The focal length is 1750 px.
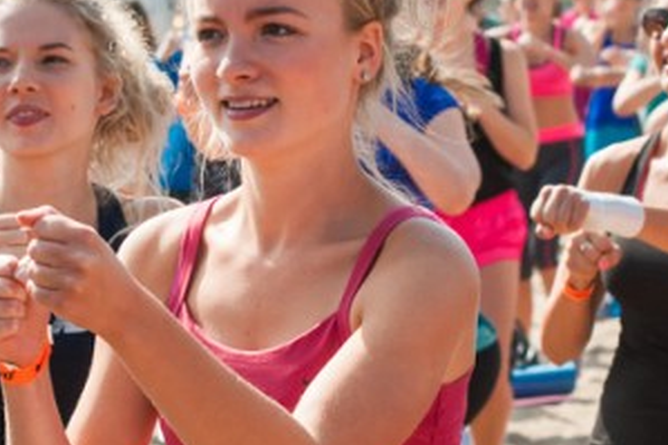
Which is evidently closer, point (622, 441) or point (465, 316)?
point (465, 316)

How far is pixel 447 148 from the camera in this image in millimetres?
4692

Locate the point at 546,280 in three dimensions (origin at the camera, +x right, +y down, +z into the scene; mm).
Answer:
(1366, 374, 11277)

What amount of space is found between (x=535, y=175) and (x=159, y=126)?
6869 mm

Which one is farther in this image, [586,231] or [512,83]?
[512,83]

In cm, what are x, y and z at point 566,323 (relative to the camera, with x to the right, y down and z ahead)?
(53, 23, 399)

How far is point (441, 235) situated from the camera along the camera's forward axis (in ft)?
7.21

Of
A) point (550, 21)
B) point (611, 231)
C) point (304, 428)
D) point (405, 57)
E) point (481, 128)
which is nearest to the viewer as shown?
point (304, 428)

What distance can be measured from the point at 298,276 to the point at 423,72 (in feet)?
9.10

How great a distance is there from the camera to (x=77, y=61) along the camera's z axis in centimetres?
315

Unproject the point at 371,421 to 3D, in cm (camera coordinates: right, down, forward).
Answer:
(4, 23, 199)

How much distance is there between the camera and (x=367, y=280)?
7.04 ft

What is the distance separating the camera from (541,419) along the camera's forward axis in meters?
8.98

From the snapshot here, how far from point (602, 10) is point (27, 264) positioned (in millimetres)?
13255

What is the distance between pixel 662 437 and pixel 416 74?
4.71ft

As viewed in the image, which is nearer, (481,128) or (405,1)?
(405,1)

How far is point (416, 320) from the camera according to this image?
81.7 inches

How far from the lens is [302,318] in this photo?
220 centimetres

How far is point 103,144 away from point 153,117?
0.37 feet

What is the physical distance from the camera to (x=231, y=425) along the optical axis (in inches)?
73.5

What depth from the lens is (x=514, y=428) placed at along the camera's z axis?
346 inches

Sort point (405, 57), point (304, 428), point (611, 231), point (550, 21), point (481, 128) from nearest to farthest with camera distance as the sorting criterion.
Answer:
point (304, 428) < point (405, 57) < point (611, 231) < point (481, 128) < point (550, 21)

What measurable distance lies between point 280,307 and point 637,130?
9.53m
